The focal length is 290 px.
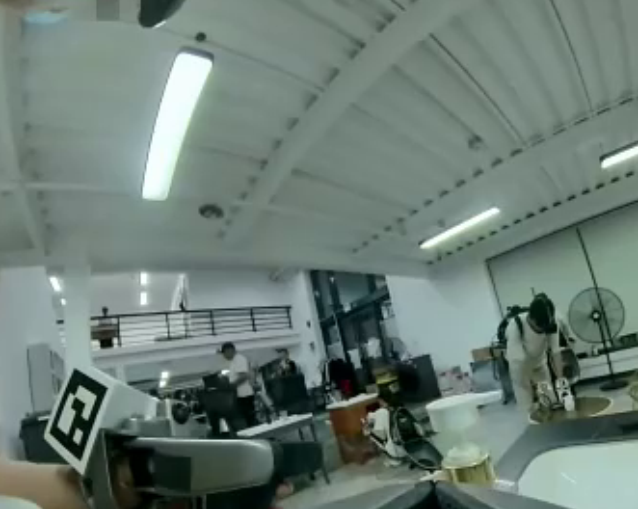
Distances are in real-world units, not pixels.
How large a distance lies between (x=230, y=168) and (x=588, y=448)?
3033 millimetres

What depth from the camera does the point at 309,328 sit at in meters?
5.033

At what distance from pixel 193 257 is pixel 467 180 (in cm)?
328.6

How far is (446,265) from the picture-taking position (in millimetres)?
5005

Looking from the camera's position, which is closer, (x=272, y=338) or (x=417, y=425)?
(x=417, y=425)

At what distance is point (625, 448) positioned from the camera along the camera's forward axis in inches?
10.95

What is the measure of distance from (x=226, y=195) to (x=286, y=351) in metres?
2.747

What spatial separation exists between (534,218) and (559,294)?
4.375 ft

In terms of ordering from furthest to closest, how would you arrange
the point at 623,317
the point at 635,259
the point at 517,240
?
the point at 517,240 > the point at 635,259 > the point at 623,317

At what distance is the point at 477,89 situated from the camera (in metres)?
2.071

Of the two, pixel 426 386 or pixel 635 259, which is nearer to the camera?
pixel 635 259

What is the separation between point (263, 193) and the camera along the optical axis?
2896 millimetres

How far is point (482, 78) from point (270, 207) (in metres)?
2.180

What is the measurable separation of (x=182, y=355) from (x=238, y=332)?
917 mm

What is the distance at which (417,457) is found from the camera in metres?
2.122

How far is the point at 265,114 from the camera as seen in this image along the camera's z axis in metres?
2.329

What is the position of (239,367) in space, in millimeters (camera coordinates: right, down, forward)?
(-1152, 1466, 4005)

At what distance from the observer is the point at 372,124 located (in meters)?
2.470

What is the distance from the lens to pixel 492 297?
4.225m

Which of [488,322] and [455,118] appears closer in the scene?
[455,118]

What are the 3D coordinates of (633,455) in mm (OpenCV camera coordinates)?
(584, 362, 243)

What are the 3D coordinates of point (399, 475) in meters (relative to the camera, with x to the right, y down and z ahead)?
(0.625, 2.064, 2.177)

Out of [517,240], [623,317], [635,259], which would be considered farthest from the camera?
[517,240]
